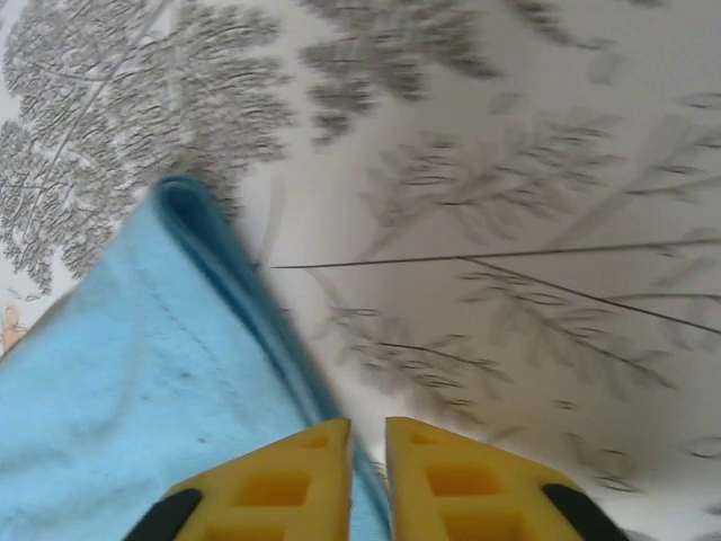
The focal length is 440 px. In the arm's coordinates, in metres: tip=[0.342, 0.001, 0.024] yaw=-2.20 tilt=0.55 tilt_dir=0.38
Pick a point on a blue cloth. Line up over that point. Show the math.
Blue cloth: pixel (169, 371)
Where the gripper would land: (391, 414)
Offset right in the image ≈ -0.062 m
Offset up in the image ≈ 0.004 m
Image right, in the arm's axes = (cos(yaw), sin(yaw)) = (cos(-2.20), sin(-2.20)) = (-0.589, -0.808)
Image up, in the arm's axes = (-sin(yaw), cos(yaw)) = (0.808, -0.589)
Move = offset right * image right + offset up * image up = -0.062 * (-0.589, -0.808) + 0.004 * (0.808, -0.589) = (0.040, 0.048) m
Target = tip + move = (0.342, 0.001) + (0.040, 0.048) = (0.382, 0.049) m
Distance to move = sqrt(0.040^2 + 0.048^2) = 0.062 m
Lined up before the move (within 0.02 m)? 0.062 >= 0.02, so no
